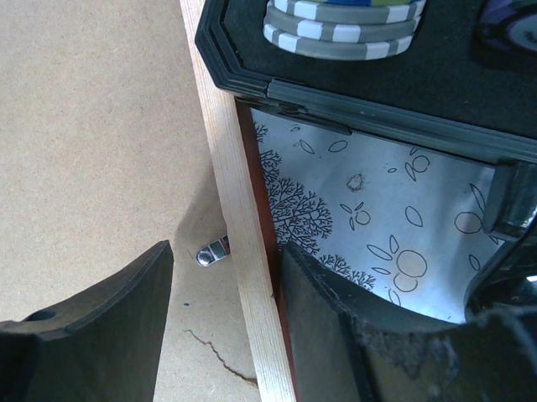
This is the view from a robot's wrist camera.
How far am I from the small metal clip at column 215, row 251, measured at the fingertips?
about 0.2 in
